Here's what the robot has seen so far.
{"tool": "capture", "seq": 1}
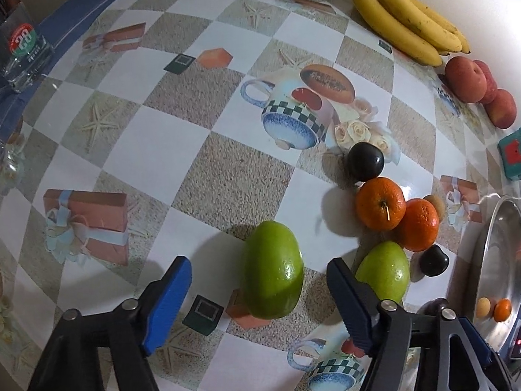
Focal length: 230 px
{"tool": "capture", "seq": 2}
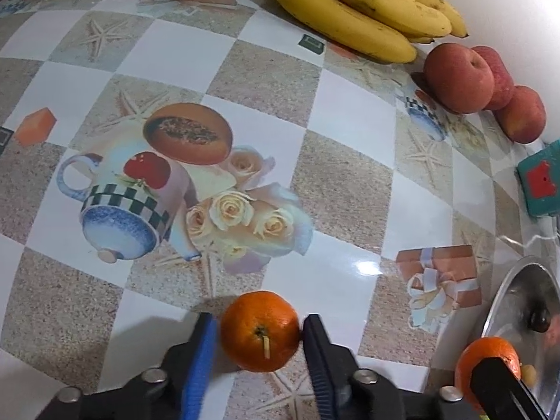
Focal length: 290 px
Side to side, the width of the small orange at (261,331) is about 3.5 cm.
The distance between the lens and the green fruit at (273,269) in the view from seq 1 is 11.0 cm.
